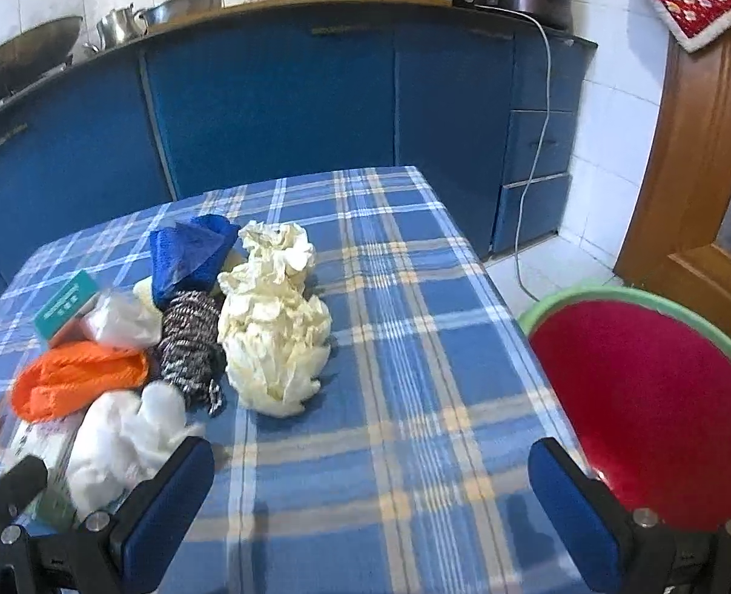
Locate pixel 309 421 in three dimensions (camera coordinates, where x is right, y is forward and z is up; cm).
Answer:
(-2.8, 17.7, -6.1)

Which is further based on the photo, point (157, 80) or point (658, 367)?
point (157, 80)

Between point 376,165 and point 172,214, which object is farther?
point 376,165

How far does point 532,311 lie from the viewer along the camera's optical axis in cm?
25.9

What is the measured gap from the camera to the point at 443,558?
11.9 cm

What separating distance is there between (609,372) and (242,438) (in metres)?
0.344

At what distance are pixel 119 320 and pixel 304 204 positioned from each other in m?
0.238

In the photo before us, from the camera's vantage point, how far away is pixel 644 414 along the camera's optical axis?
304mm

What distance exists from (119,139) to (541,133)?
3.599ft

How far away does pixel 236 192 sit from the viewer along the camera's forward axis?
0.410 metres

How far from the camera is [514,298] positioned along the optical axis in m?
1.079

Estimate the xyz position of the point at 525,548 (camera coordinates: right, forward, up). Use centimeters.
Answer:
(6.6, 11.6, -10.2)

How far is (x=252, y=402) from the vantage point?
165 mm

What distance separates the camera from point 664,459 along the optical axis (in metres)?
0.277

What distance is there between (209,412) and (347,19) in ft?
2.263

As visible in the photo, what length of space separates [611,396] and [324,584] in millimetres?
357

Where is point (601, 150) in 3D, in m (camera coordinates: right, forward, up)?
(0.803, 1.029, 0.529)

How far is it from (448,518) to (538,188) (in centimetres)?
120.9

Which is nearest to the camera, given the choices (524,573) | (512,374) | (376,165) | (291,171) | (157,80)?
(524,573)

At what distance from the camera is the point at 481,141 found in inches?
35.01

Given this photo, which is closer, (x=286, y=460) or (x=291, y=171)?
(x=286, y=460)

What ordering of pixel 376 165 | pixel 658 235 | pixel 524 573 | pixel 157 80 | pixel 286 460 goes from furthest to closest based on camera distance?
pixel 658 235 → pixel 376 165 → pixel 157 80 → pixel 286 460 → pixel 524 573

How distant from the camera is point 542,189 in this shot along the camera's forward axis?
1131 millimetres
